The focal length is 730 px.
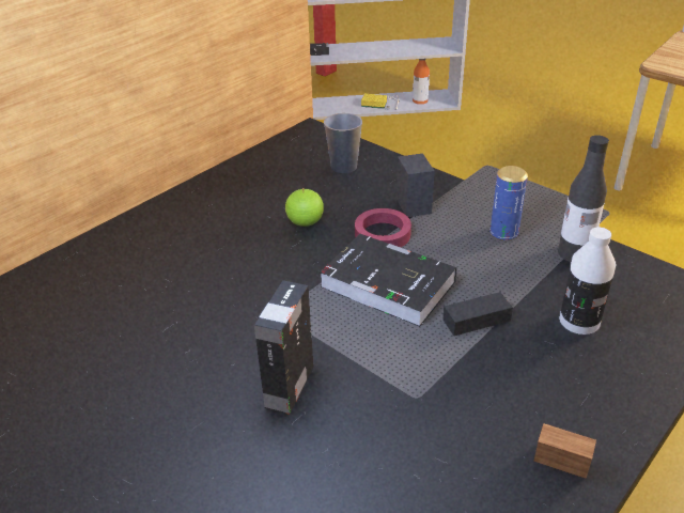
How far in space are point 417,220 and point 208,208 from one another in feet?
1.36

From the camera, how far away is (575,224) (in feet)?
4.09

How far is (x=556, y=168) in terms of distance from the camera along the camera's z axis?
271.7 cm

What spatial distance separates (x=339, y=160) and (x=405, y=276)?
0.41m

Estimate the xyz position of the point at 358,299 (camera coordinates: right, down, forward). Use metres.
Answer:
(0.028, 0.072, 1.219)

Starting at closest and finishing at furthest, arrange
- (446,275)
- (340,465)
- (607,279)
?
(340,465) → (607,279) → (446,275)

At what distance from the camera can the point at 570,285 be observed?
111.8cm

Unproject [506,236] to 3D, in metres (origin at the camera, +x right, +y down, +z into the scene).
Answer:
(0.303, -0.036, 1.338)

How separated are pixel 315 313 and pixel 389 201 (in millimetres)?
360

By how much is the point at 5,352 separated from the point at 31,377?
0.08 meters

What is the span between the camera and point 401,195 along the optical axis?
142.5 centimetres

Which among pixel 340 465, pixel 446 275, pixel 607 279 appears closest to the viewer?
pixel 340 465

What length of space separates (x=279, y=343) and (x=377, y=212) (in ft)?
1.66

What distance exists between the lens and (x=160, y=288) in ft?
4.14

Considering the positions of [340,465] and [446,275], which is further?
[446,275]

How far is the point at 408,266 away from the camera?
124.0 centimetres

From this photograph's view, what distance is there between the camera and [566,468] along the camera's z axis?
0.94 m

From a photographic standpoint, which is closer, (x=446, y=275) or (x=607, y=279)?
(x=607, y=279)

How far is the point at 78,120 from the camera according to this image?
1.29m

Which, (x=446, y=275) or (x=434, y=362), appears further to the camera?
(x=446, y=275)

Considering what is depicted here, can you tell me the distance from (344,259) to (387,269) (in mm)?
79

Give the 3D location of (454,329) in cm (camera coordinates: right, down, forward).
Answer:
(17.7, 11.5, 114.1)

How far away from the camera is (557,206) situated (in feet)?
4.71
